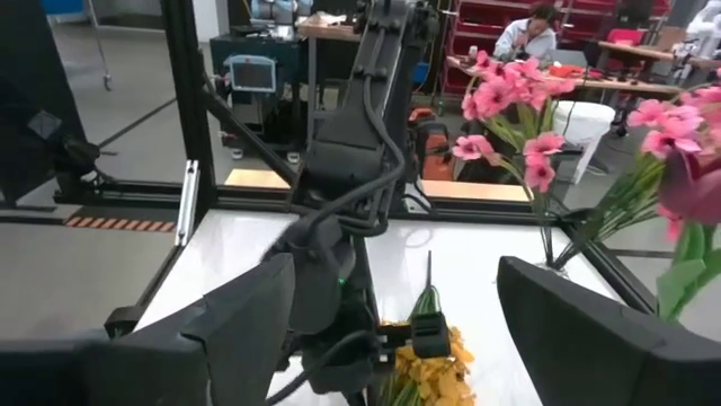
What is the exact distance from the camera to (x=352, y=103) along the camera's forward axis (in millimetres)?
332

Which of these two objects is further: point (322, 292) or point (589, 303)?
point (322, 292)

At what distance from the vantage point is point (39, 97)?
2.246m

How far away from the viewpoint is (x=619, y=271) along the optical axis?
0.614 meters

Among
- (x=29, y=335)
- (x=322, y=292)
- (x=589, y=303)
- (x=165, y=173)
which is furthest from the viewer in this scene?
(x=165, y=173)

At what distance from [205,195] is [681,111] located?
0.679 meters

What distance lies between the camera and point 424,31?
406 millimetres

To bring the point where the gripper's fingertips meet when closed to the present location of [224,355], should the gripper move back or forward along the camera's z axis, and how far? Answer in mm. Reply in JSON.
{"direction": "back", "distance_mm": 45}

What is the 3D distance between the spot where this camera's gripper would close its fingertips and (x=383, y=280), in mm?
479

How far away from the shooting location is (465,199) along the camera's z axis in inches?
31.55

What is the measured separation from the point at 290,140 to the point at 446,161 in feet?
4.295

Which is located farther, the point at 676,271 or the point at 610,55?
the point at 610,55

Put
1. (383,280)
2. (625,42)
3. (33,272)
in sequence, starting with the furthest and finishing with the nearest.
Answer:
(625,42), (33,272), (383,280)

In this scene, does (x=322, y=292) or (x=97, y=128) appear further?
(x=97, y=128)

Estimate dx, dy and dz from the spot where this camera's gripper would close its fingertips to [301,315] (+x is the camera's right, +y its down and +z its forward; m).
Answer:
(-0.053, 0.058, 0.144)

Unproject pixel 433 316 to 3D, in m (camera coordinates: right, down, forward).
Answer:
(0.067, 0.105, 0.345)

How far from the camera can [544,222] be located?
44.9cm

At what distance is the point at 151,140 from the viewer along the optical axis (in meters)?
2.979

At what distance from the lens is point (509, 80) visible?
1.133ft

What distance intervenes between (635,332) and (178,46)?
646 millimetres

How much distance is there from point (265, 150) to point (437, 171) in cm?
170.4

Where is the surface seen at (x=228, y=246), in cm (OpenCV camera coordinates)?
(-22.8, 7.0, 61.6)

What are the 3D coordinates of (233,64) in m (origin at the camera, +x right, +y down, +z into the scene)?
(-0.869, -0.945, 2.445)

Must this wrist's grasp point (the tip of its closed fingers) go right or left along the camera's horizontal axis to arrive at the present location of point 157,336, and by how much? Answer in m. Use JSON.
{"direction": "left", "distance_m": 0.044}

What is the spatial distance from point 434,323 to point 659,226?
2.835 metres

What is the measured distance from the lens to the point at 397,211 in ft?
2.414

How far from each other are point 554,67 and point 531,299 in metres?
3.555
